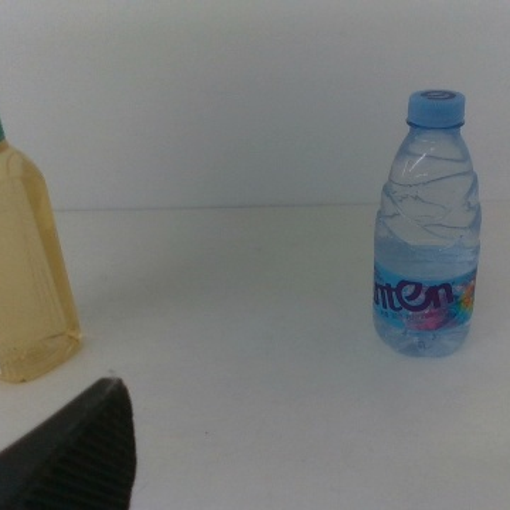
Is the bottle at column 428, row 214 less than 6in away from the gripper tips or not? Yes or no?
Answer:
no
